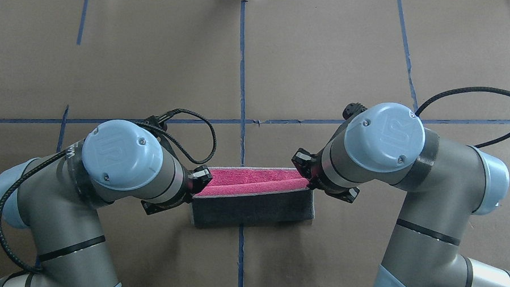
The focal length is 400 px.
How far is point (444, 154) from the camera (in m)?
0.45
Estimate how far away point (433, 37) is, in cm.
98.2
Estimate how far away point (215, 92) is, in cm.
92.5
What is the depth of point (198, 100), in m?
0.92
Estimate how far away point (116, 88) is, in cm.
92.7
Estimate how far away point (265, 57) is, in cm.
95.9
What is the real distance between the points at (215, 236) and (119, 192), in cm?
36.9
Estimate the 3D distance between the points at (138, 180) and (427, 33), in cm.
85.9
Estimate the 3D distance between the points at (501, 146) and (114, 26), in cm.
95.3
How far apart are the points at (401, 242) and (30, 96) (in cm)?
85.5
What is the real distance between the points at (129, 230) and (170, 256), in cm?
10.1
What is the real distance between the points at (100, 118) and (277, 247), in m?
0.49
